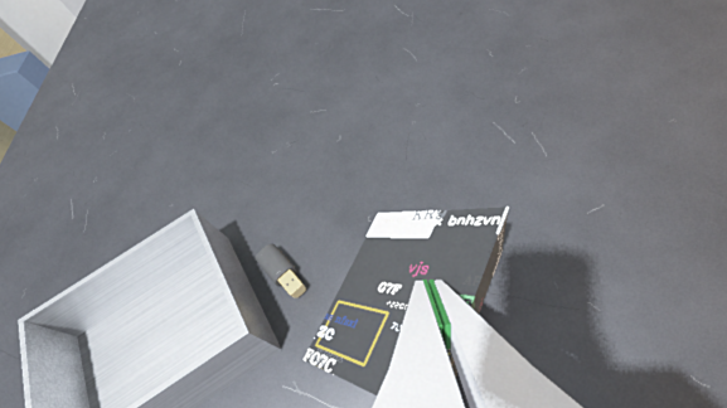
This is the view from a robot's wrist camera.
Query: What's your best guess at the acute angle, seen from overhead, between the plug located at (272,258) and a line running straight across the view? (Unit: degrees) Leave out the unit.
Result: 49
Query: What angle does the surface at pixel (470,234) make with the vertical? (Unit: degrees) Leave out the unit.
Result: 60
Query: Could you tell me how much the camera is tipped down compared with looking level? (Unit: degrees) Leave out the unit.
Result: 54
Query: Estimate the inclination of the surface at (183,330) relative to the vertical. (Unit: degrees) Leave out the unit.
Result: 90
